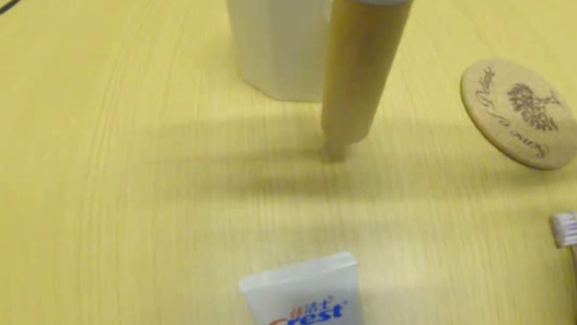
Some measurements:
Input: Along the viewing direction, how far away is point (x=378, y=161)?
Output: 18.1 centimeters
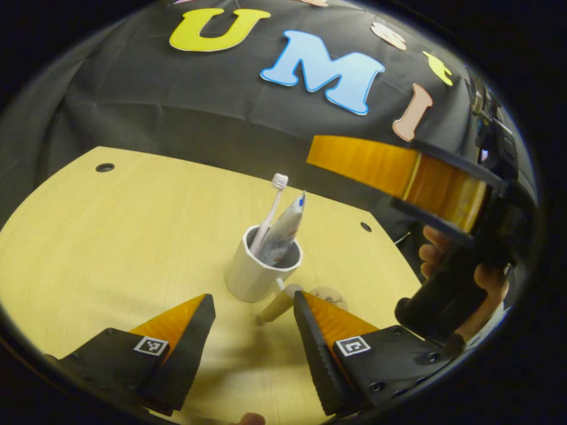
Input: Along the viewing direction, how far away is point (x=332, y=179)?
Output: 68.9 centimeters
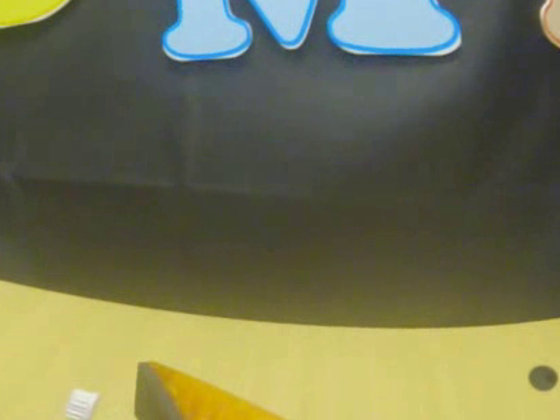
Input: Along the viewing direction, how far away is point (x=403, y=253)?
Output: 53.2 centimeters
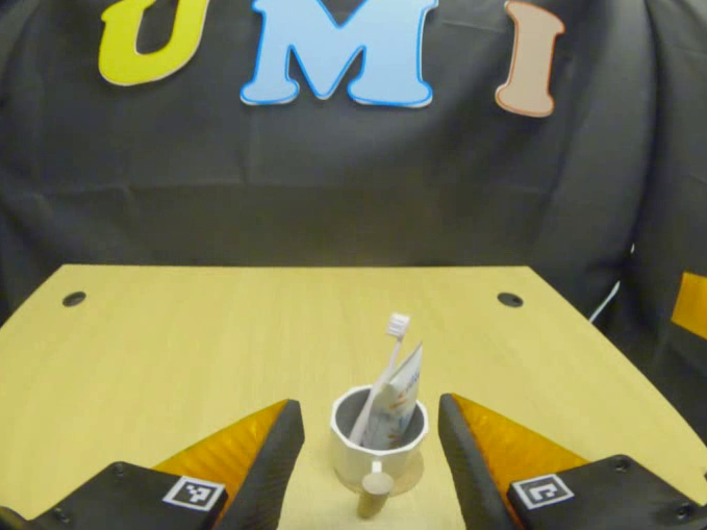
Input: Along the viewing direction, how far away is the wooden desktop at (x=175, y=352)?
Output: 43.0 centimeters
